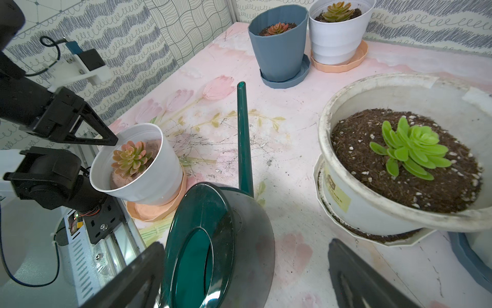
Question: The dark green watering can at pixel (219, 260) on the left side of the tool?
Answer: yes

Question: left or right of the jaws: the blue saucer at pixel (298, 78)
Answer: right

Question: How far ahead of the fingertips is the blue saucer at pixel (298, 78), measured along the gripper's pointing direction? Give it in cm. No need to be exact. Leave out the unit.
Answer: 41

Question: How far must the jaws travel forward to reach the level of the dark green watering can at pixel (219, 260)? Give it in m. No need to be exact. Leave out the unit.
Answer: 0.03

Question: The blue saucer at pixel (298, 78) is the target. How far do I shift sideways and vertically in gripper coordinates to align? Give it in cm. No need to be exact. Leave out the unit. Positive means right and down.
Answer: (13, -4)

